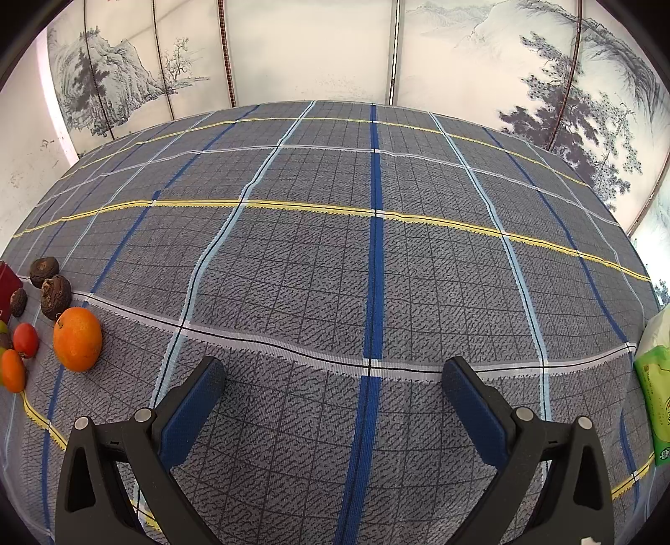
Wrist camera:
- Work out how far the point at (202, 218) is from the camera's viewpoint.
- about 178mm
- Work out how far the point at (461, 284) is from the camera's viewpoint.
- about 141mm
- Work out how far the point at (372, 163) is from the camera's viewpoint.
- about 223mm
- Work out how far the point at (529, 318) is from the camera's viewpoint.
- about 126mm
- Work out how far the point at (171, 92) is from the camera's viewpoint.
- about 701mm
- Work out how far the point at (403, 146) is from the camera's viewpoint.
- about 254mm
